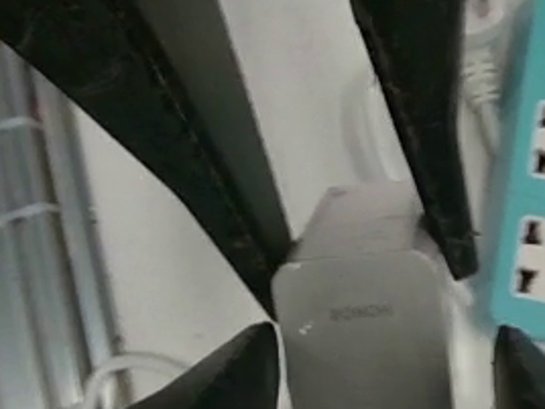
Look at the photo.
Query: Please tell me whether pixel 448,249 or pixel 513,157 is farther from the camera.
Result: pixel 513,157
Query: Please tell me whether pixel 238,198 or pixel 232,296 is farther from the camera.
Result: pixel 232,296
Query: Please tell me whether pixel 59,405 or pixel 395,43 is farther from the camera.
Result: pixel 59,405
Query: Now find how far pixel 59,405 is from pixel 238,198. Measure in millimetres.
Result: ~298 mm
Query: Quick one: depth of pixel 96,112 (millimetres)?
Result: ~123 mm
